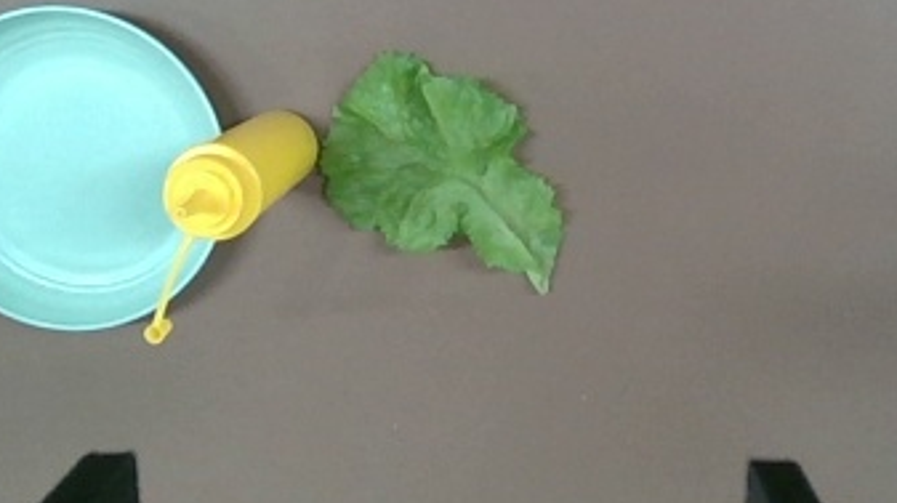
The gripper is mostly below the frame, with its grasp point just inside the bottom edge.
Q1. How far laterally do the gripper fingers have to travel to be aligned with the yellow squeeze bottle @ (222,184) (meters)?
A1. That's 0.126 meters to the left.

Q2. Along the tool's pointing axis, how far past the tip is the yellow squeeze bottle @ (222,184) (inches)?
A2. About 12.6 inches along the axis.

